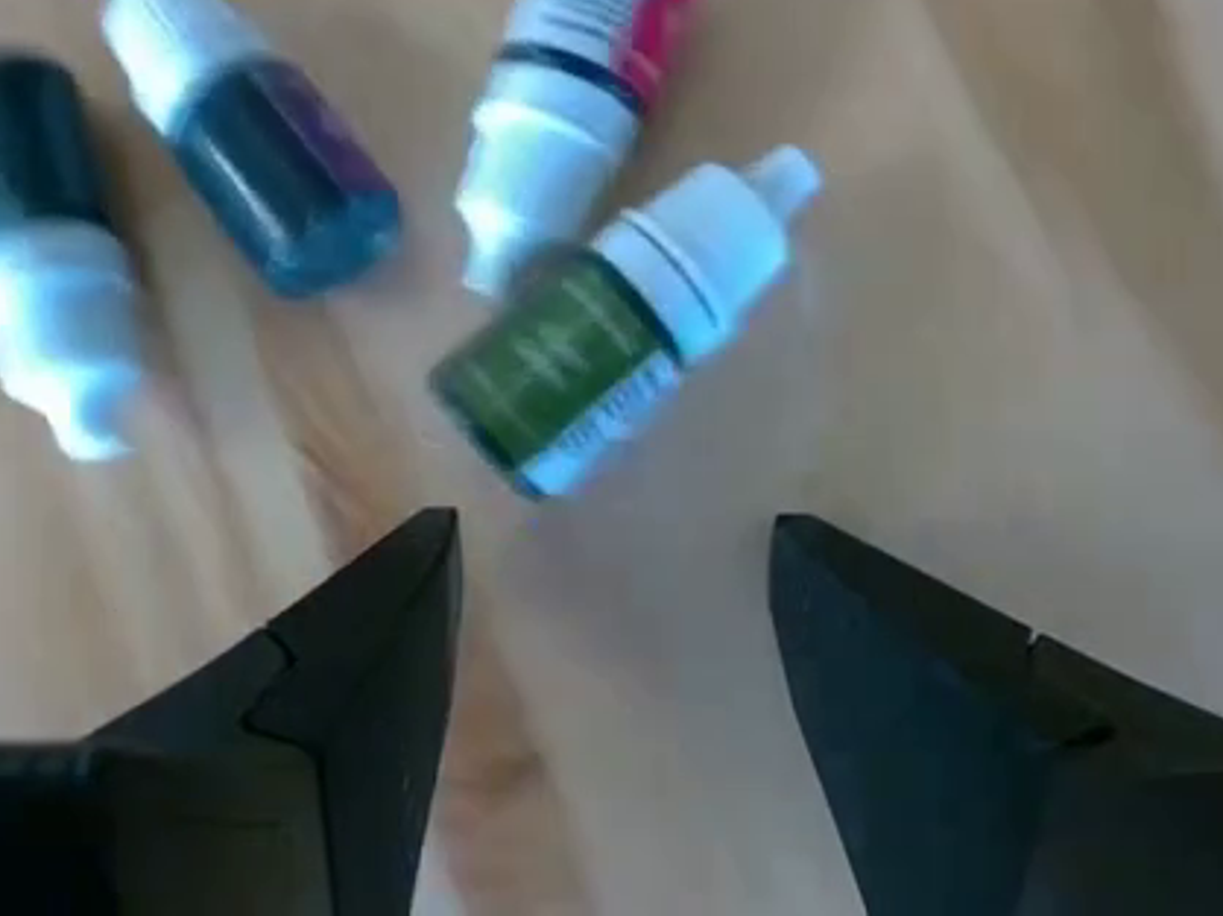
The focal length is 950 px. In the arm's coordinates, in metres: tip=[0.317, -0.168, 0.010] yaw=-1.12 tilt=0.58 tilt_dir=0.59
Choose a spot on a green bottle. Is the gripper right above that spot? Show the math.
Green bottle: at (610, 317)
Going straight down, the gripper lands at: (631, 564)
Offset right in the picture ~ -0.002 m
Offset up in the picture ~ 0.024 m
Picture right, in the arm's axes = (cos(yaw), sin(yaw)) = (cos(-1.12), sin(-1.12)) = (0.436, -0.900)
Picture up, in the arm's axes = (-sin(yaw), cos(yaw)) = (0.900, 0.436)
Move = offset right * picture right + offset up * picture up = -0.002 * (0.436, -0.900) + 0.024 * (0.900, 0.436) = (0.021, 0.012) m
New position = tip + move = (0.317, -0.168) + (0.021, 0.012) = (0.338, -0.156) m
Distance to move = sqrt(0.021**2 + 0.012**2) = 0.024 m
Lined up (within 0.02 m)? 0.024 >= 0.02, so no
